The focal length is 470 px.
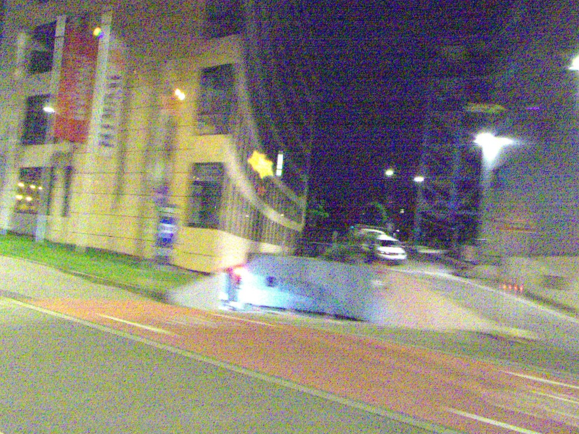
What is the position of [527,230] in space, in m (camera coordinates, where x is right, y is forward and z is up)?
(5.08, 9.83, -0.26)

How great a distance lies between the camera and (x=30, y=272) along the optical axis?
39.1ft

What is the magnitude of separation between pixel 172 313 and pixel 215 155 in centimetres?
945

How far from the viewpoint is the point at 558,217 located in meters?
18.0

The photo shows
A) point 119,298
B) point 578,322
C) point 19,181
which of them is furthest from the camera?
point 19,181

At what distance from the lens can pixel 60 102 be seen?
17.7 metres

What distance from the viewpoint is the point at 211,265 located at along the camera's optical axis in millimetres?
16826

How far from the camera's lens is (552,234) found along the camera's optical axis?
18214mm

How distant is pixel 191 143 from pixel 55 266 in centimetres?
672

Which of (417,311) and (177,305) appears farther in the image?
(417,311)

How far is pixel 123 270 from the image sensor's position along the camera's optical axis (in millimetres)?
13146

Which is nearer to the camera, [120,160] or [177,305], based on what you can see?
[177,305]

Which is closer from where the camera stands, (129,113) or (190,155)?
(190,155)

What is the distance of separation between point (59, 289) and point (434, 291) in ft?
34.2

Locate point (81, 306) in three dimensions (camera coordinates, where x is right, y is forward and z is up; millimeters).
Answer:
(-3447, 8020, -1446)

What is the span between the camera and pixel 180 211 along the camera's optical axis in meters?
18.0

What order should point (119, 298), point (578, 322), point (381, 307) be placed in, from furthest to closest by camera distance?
point (381, 307)
point (578, 322)
point (119, 298)

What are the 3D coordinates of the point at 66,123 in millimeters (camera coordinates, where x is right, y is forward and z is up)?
(-8053, 17911, 3234)

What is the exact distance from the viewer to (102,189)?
68.4 ft

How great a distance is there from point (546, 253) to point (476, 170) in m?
30.6

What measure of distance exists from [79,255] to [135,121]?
7149 mm

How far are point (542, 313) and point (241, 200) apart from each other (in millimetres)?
16017

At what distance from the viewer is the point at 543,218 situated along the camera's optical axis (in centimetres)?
1931
